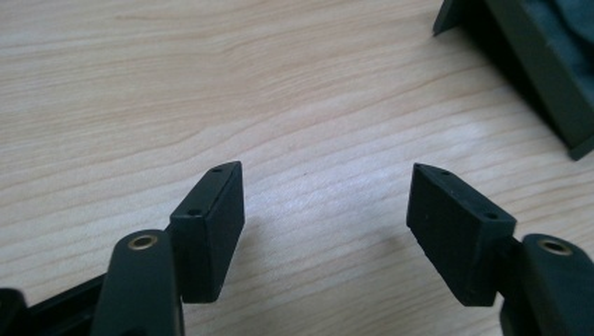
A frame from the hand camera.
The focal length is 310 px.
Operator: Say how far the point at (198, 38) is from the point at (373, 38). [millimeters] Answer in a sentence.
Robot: In the real scene, the point at (198, 38) and the point at (373, 38) are separated by 97 millimeters, point to point.
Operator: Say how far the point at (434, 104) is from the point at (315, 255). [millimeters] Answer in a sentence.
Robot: In the real scene, the point at (434, 104) and the point at (315, 255) are separated by 94 millimeters, point to point.
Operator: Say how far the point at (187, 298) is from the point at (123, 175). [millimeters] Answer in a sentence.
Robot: In the real scene, the point at (187, 298) and the point at (123, 175) are separated by 77 millimeters, point to point.
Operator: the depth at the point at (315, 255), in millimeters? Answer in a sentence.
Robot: Seen from the camera, the point at (315, 255) lies at a depth of 113 millimeters.
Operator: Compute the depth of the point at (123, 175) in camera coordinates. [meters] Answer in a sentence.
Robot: Seen from the camera, the point at (123, 175) lies at a depth of 0.127 meters.
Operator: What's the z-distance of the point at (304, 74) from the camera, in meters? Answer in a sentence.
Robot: From the viewpoint of this photo, the point at (304, 74) is 0.155 meters away.
